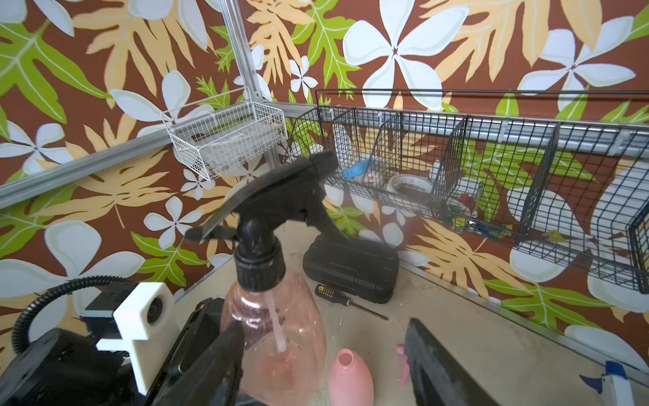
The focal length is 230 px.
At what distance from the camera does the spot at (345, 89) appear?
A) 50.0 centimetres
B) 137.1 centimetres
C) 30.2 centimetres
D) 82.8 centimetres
A

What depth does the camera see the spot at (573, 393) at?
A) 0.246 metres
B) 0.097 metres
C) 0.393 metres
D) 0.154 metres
C

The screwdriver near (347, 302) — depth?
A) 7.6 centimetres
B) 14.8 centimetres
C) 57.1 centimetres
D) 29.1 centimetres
C

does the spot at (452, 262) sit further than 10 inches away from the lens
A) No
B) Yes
B

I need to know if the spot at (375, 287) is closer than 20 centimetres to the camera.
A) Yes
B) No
B

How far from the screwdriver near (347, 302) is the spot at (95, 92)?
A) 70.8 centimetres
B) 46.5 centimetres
A

